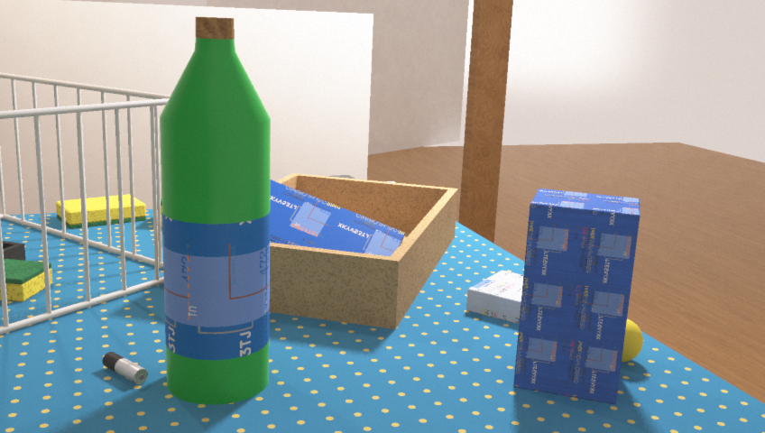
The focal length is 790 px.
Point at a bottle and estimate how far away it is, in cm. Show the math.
Pixel: (216, 225)
Opposite edges: (215, 17), (215, 404)
Span in pixels = 404 - 17 = 387 px
True span ≈ 31.2 cm
Depth = focal length * true span / span in pixels = 790 * 31.2 / 387 = 63.7 cm
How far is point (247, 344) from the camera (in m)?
0.653
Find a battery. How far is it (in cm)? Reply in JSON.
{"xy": [124, 367], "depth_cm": 68.6}
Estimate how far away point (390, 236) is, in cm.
91.5
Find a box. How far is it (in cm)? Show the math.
Pixel: (576, 293)
Opposite edges: (566, 395), (586, 193)
Span in pixels = sqrt((586 - 566)^2 + (395 - 193)^2) = 203 px
True span ≈ 17.9 cm
Depth = focal length * true span / span in pixels = 790 * 17.9 / 203 = 69.7 cm
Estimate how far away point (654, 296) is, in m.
2.945
